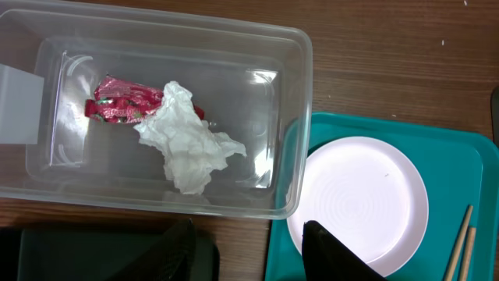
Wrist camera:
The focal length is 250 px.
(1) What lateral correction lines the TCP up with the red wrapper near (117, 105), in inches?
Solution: Left: 6.0 inches
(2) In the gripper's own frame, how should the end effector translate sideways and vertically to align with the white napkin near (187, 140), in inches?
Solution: Left: 2.8 inches / down: 2.2 inches
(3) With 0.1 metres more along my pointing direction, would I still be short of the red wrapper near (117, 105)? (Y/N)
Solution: Y
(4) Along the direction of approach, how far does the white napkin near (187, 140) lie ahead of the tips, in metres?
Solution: 0.193 metres
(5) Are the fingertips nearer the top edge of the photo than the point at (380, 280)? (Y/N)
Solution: Y
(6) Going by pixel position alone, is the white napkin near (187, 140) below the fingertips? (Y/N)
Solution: N
